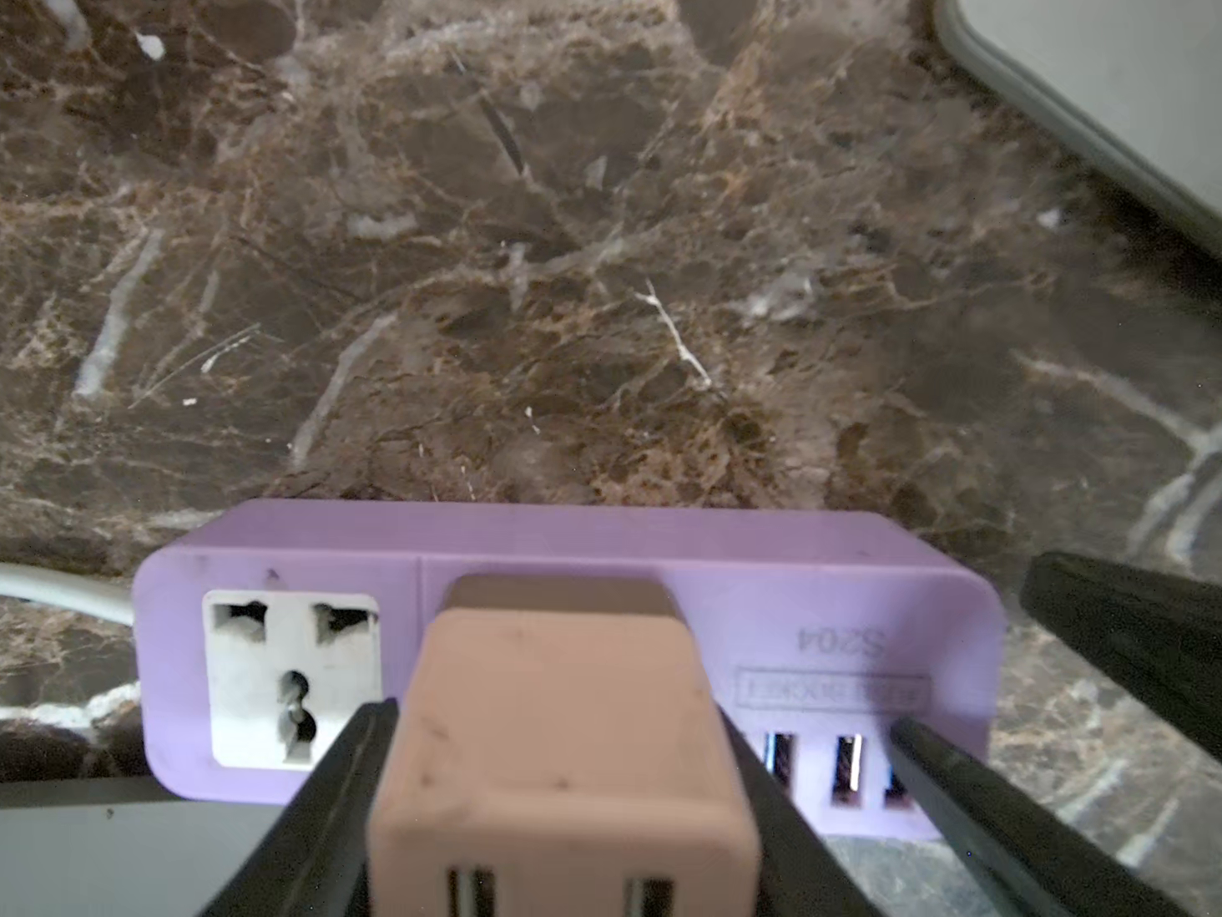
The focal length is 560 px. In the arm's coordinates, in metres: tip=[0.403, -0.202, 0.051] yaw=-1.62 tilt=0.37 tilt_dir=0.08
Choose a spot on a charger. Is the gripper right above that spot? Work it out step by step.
Charger: at (560, 775)
Spot straight below the gripper: (542, 624)
Error right in the picture ≈ 0.004 m
Error up in the picture ≈ 0.018 m (measured parallel to the ground, though from here the point appears below the landing spot)
Picture right, in the arm's axes = (cos(yaw), sin(yaw)) = (cos(-1.62), sin(-1.62)) = (-0.049, -0.999)
Picture up, in the arm's axes = (-sin(yaw), cos(yaw)) = (0.999, -0.049)
Move = error right × picture right + error up × picture up = 0.004 × (-0.049, -0.999) + 0.018 × (0.999, -0.049) = (0.018, -0.005) m
Goal = tip + move = (0.403, -0.202) + (0.018, -0.005) = (0.421, -0.207) m
Distance to move = √(0.018² + (-0.005)²) = 0.019 m
Lined up (within 0.02 m)? 0.019 < 0.02, so yes
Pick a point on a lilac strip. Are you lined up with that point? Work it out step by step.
Lilac strip: at (825, 575)
Spot straight below the gripper: (542, 624)
Error right in the picture ≈ 0.050 m
Error up in the picture ≈ 0.024 m
Picture right, in the arm's axes = (cos(yaw), sin(yaw)) = (cos(-1.62), sin(-1.62)) = (-0.049, -0.999)
Picture up, in the arm's axes = (-sin(yaw), cos(yaw)) = (0.999, -0.049)
Move = error right × picture right + error up × picture up = 0.050 × (-0.049, -0.999) + 0.024 × (0.999, -0.049) = (0.022, -0.051) m
Goal = tip + move = (0.403, -0.202) + (0.022, -0.051) = (0.425, -0.253) m
Distance to move = √(0.022² + (-0.051)²) = 0.056 m
Lined up (within 0.02 m)? 0.056 ≥ 0.02, so no
